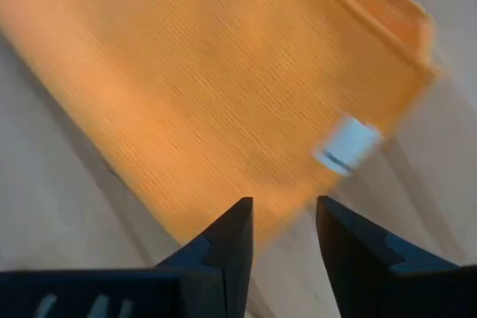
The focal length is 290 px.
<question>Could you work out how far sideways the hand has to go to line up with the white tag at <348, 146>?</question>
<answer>3.3 centimetres to the right to line up with the white tag at <348, 146>.</answer>
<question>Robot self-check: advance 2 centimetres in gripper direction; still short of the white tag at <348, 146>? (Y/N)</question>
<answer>Y.</answer>
